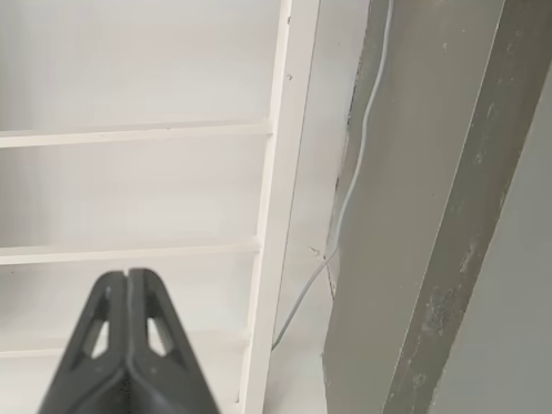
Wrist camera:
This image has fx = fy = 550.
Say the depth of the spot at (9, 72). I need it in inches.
about 34.7 inches
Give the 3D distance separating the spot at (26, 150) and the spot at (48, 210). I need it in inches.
about 5.2 inches
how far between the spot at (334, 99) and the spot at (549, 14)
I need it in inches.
about 16.6 inches
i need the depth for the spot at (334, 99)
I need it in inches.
about 41.7 inches
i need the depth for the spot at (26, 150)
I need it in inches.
about 37.3 inches
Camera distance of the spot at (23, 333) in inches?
about 41.6 inches
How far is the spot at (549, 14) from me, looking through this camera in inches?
about 26.6 inches
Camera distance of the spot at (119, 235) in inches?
about 42.4 inches
